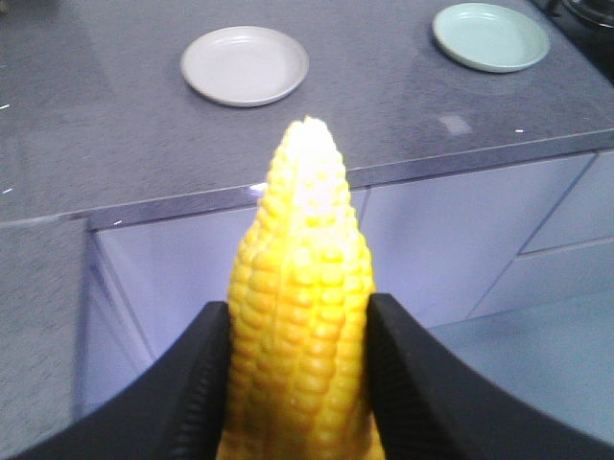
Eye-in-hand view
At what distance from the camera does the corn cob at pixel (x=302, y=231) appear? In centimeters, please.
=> I'd estimate 10.9 cm.
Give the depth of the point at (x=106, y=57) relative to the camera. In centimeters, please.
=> That's 79.4 cm.
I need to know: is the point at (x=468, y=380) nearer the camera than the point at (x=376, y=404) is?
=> yes
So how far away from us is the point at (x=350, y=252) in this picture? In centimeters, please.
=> Depth: 11.1 cm.
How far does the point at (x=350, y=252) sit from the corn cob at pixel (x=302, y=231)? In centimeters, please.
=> Around 1.2 cm.
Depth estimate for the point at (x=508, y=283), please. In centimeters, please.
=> Depth: 131.7 cm.
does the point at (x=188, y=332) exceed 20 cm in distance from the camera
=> no
